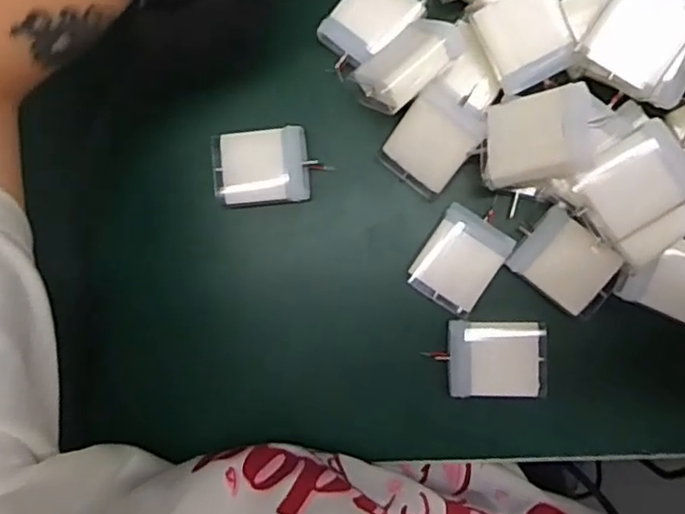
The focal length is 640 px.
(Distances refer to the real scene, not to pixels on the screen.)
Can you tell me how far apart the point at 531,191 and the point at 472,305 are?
0.228 feet

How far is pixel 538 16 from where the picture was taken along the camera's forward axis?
0.321 metres

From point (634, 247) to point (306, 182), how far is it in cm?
17.7

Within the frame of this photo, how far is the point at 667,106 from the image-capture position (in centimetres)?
32.2

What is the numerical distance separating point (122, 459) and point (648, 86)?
31.0 centimetres

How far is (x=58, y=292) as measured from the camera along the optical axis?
12.74 inches

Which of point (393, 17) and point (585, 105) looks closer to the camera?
point (585, 105)

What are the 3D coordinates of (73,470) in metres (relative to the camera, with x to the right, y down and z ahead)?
(-0.109, 0.086, 0.258)

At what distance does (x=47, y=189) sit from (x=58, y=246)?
29mm

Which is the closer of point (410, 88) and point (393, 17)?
point (410, 88)

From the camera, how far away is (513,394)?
0.342 metres

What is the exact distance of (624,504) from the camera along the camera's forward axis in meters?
0.489

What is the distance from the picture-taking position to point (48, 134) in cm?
30.0

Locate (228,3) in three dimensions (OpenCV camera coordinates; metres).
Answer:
(-0.052, -0.116, 0.290)

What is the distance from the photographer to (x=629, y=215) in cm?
30.1

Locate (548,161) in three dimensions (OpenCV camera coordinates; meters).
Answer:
(0.098, -0.046, 0.304)

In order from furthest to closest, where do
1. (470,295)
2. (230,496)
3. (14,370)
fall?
1. (470,295)
2. (230,496)
3. (14,370)

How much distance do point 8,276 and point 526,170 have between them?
23.0cm

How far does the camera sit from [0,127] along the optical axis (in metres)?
0.261

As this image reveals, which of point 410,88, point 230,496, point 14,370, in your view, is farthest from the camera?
point 410,88

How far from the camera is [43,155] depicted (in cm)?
30.2

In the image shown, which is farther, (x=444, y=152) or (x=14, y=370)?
(x=444, y=152)
